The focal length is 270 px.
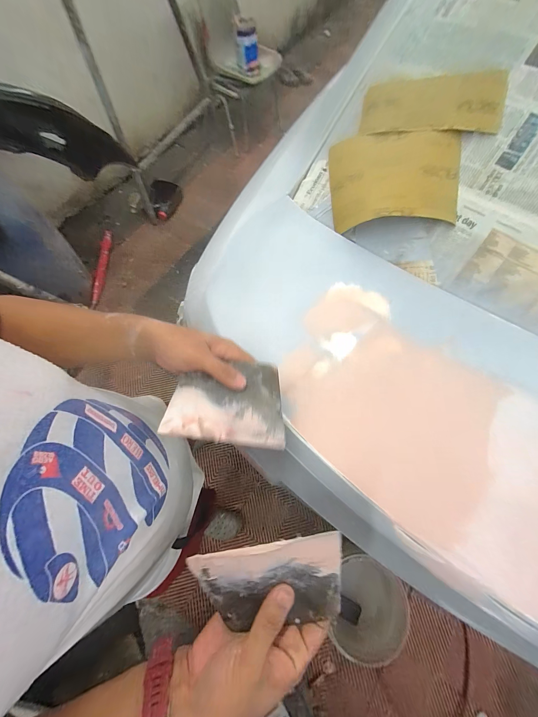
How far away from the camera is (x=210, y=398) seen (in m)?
0.33

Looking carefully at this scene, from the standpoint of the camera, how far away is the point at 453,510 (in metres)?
0.34

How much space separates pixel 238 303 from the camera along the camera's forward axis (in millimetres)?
507

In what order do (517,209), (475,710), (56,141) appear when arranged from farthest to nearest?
(56,141)
(475,710)
(517,209)

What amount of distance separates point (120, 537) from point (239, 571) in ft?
0.43

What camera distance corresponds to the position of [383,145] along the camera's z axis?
475 millimetres

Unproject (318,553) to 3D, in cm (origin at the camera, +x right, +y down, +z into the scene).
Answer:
(4.6, 18.2, 24.8)

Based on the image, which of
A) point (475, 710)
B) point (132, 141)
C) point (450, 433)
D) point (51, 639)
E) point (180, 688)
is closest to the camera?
point (51, 639)

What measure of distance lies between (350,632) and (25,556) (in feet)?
4.06

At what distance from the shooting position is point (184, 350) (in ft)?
1.02

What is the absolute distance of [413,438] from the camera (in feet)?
1.22

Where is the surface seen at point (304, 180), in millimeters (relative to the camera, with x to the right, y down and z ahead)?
(71, -354, 529)

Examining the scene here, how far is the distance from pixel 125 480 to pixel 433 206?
603 millimetres

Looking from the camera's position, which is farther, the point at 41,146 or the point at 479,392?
the point at 41,146

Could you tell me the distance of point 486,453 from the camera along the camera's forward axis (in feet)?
1.21

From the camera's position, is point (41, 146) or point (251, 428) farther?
point (41, 146)

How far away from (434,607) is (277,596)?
4.579 feet

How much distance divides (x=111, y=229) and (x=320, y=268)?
1895 mm

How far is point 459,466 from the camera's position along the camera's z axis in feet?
1.19

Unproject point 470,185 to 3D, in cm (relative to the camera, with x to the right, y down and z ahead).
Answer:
(33.8, -29.0, 44.4)

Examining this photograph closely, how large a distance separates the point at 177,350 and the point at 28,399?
0.450 feet

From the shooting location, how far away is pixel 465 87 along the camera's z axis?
445 mm

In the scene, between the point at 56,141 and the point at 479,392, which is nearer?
the point at 479,392
